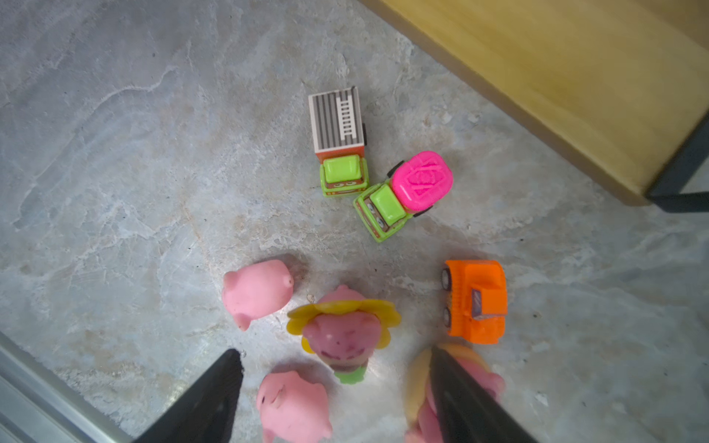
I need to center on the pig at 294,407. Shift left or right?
For the pig at 294,407, it's left.
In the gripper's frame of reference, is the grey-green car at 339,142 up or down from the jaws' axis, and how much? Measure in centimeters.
It's 6.4 centimeters up.
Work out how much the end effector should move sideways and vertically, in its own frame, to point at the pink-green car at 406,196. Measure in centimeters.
Go 3.7 centimeters to the right and 4.1 centimeters up.
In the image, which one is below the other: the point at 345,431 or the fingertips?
In the image, the point at 345,431 is below the fingertips.
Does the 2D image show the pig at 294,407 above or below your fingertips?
The pig at 294,407 appears below the fingertips in the 2D image.
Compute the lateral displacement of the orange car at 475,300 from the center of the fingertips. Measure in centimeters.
Around 7.4 centimeters to the right.
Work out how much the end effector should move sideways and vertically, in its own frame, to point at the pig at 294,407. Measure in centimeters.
In the gripper's own frame, pointing the fingers straight at the pig at 294,407 calls for a shift of 2.2 centimeters to the left and 6.6 centimeters down.
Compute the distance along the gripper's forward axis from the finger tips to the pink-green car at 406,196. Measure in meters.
0.057 meters or so.
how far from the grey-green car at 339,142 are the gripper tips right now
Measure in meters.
About 0.094 meters straight-line.
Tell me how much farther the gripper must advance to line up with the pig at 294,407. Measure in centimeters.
Estimated 2.1 centimeters.
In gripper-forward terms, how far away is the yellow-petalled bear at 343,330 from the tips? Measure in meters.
About 0.016 meters along the axis.
